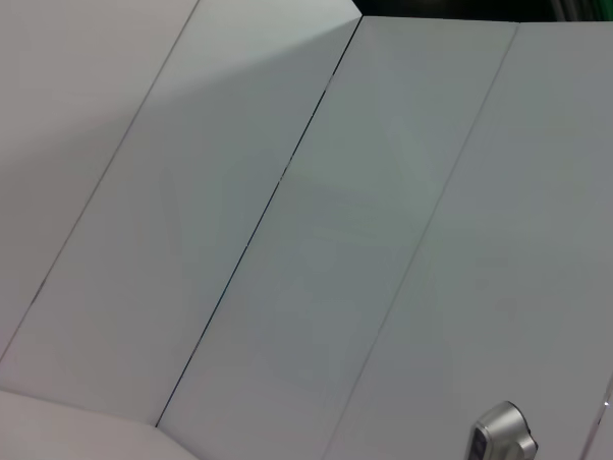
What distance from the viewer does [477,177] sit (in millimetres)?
1146

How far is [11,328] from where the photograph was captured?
100.7 cm

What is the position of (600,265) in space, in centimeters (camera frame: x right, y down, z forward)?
(45.5, 5.5, 97.0)

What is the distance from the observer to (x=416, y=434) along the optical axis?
100.7 centimetres

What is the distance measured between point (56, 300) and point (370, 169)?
25.34 inches

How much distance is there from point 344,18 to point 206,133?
475 millimetres

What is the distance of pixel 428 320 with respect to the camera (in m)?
1.077

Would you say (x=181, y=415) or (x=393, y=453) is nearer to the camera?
(x=393, y=453)

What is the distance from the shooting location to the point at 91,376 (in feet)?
3.727

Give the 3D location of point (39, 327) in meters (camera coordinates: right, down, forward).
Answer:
(-0.445, 0.162, 1.041)

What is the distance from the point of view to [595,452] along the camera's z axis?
86.5cm

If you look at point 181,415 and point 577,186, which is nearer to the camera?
point 577,186

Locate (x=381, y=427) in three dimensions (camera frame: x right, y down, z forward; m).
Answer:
(0.125, 0.332, 1.042)

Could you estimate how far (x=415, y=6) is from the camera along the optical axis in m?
3.798

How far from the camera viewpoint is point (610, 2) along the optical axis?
10.241ft

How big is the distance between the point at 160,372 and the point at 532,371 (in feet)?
2.332

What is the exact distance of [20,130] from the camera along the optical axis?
95.6cm

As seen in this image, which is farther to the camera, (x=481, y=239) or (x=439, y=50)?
(x=439, y=50)

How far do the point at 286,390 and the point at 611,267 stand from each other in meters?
0.597

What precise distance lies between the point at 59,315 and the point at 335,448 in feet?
1.718

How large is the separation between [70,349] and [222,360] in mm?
303
